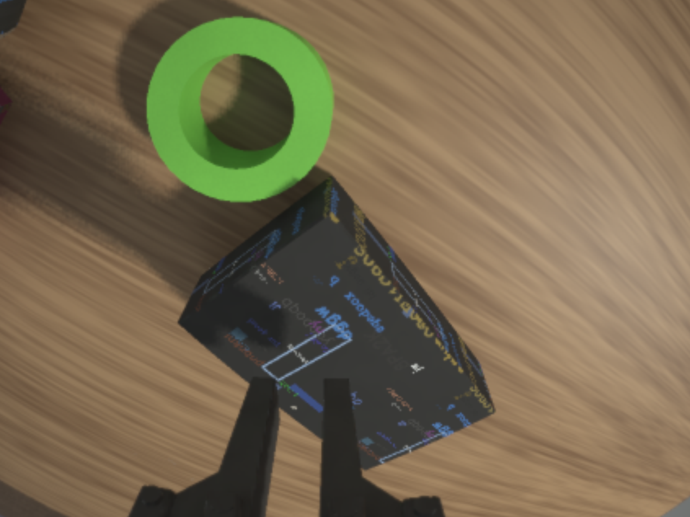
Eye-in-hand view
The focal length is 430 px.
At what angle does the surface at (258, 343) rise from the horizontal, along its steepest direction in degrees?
about 0 degrees
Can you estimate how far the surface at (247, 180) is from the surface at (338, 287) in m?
about 0.040 meters
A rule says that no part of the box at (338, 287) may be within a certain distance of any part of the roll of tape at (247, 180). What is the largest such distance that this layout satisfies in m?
about 0.009 meters
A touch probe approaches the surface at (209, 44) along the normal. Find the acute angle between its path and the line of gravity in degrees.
about 0 degrees
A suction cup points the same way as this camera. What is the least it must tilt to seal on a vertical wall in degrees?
about 60 degrees
